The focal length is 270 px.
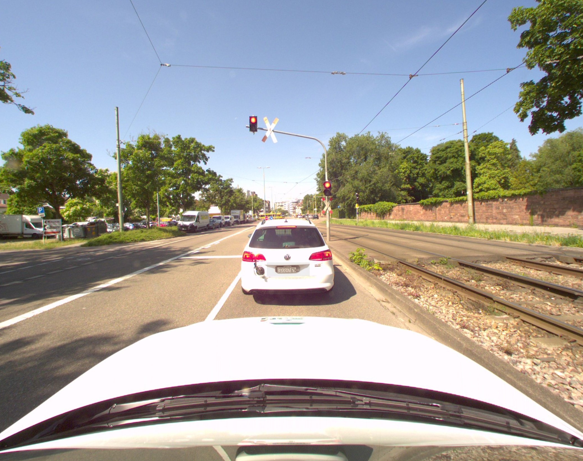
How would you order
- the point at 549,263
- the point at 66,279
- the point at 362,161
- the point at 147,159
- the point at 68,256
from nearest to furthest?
1. the point at 66,279
2. the point at 549,263
3. the point at 68,256
4. the point at 147,159
5. the point at 362,161

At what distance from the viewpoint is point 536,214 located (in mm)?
16226

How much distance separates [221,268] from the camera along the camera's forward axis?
7.85 m

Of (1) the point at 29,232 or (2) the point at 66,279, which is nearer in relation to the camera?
(2) the point at 66,279

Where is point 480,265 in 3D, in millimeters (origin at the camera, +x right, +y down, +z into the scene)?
(5110, 912, 7716)

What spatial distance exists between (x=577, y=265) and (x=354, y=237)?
8896 mm

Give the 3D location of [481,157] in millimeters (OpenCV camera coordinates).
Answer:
(55802, -21358, 81460)

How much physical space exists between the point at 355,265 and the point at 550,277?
4.06 meters

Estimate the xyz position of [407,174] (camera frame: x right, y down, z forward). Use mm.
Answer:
(30712, -14944, 73336)

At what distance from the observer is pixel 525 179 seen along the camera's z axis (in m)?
63.6

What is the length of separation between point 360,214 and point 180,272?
4683 cm

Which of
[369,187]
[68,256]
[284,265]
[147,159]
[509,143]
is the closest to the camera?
[284,265]

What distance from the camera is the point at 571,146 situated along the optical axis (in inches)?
2385

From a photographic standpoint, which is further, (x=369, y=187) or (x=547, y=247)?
(x=369, y=187)

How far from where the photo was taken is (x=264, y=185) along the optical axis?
48.6 m

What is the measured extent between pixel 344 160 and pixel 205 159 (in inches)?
1181

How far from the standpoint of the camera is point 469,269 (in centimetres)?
718

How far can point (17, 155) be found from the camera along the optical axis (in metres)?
19.4

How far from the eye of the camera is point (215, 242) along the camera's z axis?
1614 centimetres

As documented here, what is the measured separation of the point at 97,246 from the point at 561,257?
23.7 metres

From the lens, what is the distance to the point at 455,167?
75278mm

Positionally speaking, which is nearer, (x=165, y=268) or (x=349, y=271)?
(x=349, y=271)

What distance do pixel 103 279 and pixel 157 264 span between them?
80.2 inches
